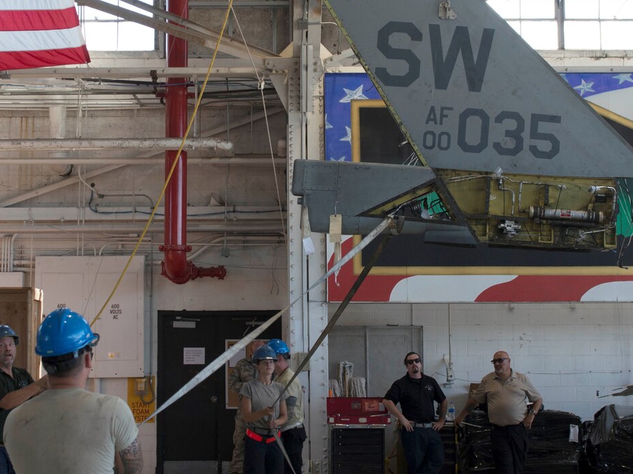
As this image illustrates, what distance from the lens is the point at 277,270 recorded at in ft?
42.7

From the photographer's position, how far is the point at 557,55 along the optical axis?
504 inches

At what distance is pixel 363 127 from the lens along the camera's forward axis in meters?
10.7

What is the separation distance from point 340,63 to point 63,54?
4085 millimetres

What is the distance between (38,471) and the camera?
290cm

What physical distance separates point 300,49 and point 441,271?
2886 millimetres

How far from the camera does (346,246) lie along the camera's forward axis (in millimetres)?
10653

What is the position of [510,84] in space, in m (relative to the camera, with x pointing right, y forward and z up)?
(0.99, 5.00, 0.79)

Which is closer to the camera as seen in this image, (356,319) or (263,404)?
(263,404)

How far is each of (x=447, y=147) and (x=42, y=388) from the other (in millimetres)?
2297

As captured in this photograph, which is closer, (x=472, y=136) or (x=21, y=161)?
(x=472, y=136)

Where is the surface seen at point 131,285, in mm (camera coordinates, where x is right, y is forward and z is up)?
(-2511, 12698, -661)

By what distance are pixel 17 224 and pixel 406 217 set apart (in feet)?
29.2

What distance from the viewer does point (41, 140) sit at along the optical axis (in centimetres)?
1091

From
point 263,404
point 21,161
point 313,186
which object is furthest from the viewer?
point 21,161

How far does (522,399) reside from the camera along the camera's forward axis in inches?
380

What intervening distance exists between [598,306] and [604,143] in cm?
765

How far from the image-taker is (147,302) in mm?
12832

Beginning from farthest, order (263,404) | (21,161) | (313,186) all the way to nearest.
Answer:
(21,161) > (263,404) > (313,186)

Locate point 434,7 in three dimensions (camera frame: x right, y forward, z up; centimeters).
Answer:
(60, 490, 117)

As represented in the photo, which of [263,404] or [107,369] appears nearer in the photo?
[263,404]

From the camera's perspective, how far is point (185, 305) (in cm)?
1292

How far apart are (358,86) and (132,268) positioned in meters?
4.14
